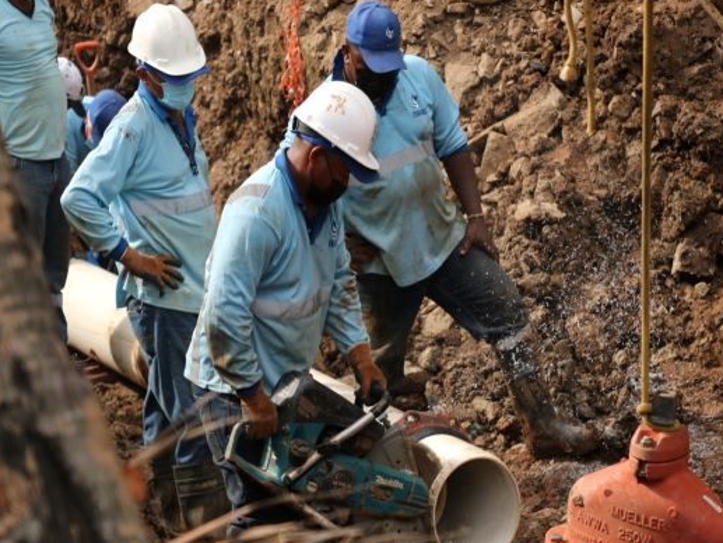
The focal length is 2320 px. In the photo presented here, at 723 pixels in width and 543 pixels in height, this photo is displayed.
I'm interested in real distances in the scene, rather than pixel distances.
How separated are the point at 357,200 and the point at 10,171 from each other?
661 cm

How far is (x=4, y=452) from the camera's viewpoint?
2919 millimetres

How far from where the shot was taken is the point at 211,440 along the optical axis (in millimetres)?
8226

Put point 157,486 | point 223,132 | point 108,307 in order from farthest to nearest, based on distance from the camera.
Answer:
point 223,132, point 108,307, point 157,486

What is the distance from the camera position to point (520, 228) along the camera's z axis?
12.1 meters

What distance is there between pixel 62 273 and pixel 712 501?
17.9 ft

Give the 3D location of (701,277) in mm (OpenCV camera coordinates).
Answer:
(1688, 31, 11572)

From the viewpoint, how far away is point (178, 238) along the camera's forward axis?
970 centimetres

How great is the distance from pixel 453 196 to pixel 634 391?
196 centimetres

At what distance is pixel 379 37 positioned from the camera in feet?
30.5

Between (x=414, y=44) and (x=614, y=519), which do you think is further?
(x=414, y=44)

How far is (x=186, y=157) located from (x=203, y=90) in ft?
20.7

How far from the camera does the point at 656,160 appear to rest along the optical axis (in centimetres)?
1190

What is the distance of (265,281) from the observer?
312 inches

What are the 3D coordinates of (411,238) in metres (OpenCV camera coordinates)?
(0.21, -0.14, 9.84)

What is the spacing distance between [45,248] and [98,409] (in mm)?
8765

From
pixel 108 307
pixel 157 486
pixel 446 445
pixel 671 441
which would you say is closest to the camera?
pixel 671 441

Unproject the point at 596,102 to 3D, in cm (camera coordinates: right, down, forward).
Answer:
(125, -89, 1236)

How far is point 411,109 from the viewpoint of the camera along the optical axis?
961cm

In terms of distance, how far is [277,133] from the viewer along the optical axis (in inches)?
588

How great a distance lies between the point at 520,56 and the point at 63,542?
33.6 feet

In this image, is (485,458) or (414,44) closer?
(485,458)
